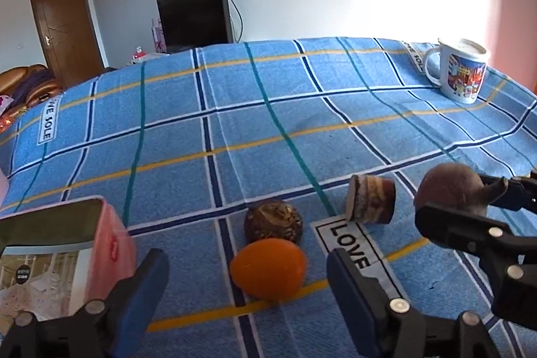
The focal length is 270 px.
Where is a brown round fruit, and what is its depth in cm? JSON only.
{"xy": [273, 222], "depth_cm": 16.1}
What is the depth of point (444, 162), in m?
0.214
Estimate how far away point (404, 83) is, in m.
0.358
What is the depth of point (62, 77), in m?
3.136
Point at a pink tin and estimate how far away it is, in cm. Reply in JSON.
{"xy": [109, 234], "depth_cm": 14.1}
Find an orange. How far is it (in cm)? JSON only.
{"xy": [268, 274], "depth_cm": 13.1}
